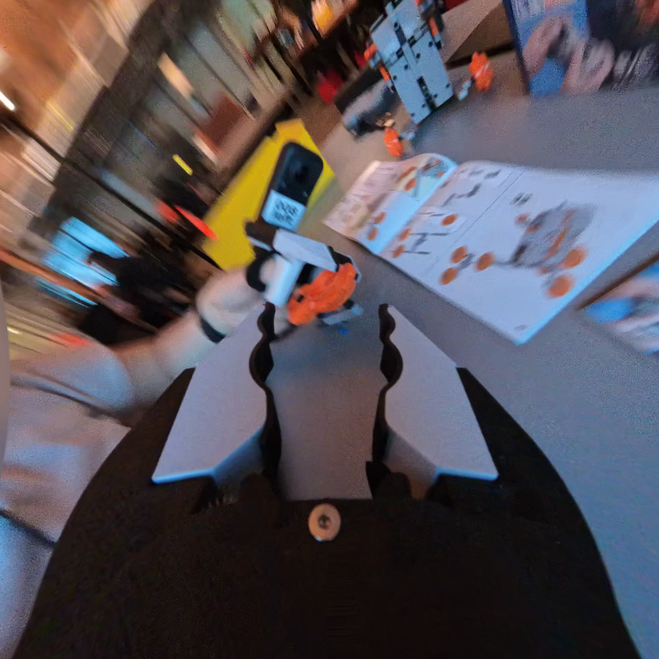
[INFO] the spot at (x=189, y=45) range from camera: 4.6 m
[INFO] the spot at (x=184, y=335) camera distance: 0.4 m
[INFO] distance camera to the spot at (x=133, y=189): 4.9 m
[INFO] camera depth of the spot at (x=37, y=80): 3.9 m
